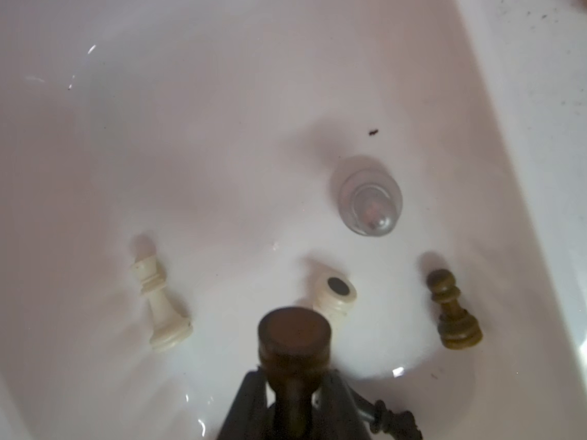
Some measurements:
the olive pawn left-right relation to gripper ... right
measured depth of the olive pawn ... 5 inches
